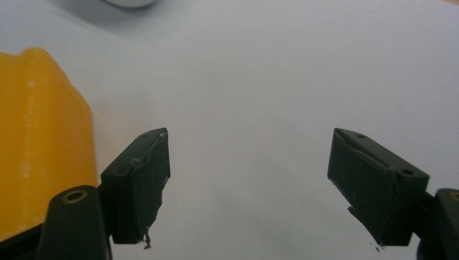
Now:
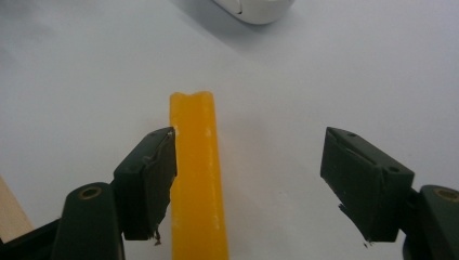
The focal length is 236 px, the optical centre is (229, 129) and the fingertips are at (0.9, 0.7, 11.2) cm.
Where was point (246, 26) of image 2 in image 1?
[123, 12]
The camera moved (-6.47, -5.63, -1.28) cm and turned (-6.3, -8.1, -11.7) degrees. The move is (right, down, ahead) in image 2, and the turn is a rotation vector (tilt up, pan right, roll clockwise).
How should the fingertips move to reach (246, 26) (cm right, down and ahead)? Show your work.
In image 1: (123, 12)
Lens distortion: small
Without the rotation = (123, 12) rotated by (6.3, 8.1, 11.7) degrees = (184, -32)
Parallax in x = 184 - 246 = -62 px
Pixels from centre = 184 - 229 = -45 px
Depth = (focal length * move right - pixels from centre * move ahead) / parallax = (236 * (-6.47) - (-45) * (-1.28)) / (-62) = (-1526.92 - 57.6) / (-62) = -1584.52 / (-62) = 25.6 cm
Right of the camera = (x - centre x) * depth / focal length = (246 - 229) * 25.6 / 236 = 1.8 cm
Down from the camera = (y - centre y) * depth / focal length = (26 - 129) * 25.6 / 236 = -11.2 cm
From the fingertips = (right, down, depth) - fingertips = (1.8, -11.2, 25.6) - (0.9, 0.7, 11.2) = (0.9, -11.9, 14.4) cm
Would the fingertips close on that exact spot? no
